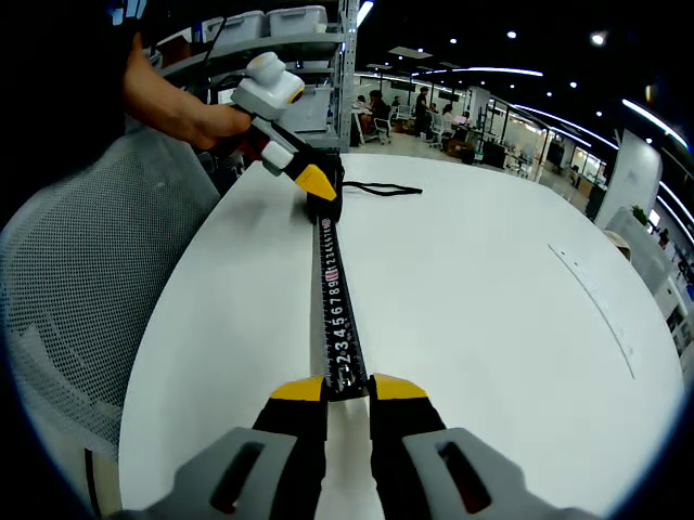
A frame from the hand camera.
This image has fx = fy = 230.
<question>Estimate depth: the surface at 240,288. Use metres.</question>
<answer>0.200 m</answer>
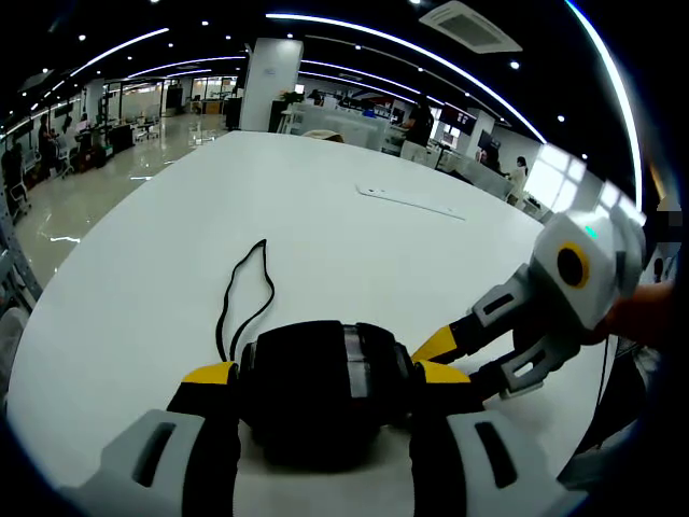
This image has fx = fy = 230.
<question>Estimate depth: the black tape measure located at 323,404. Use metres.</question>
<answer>0.068 m</answer>
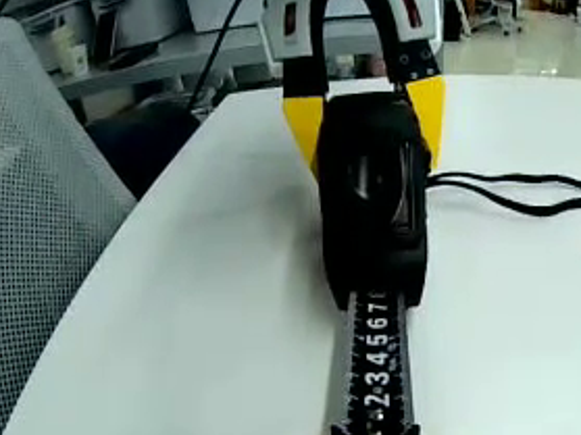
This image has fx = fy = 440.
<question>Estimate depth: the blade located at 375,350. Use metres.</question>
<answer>0.148 m</answer>
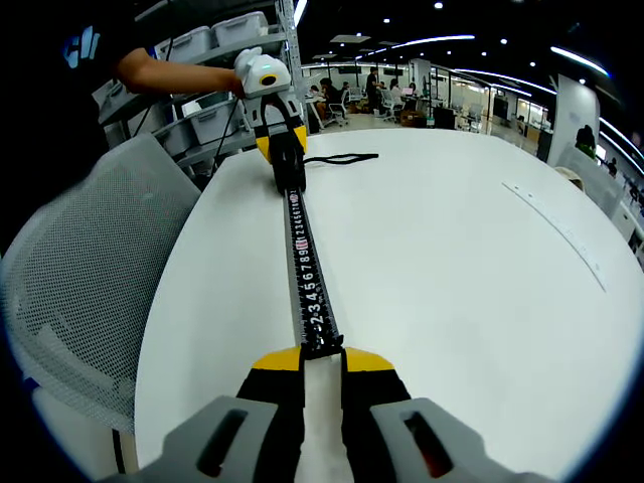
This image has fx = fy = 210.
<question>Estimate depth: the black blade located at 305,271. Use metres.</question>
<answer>0.171 m</answer>
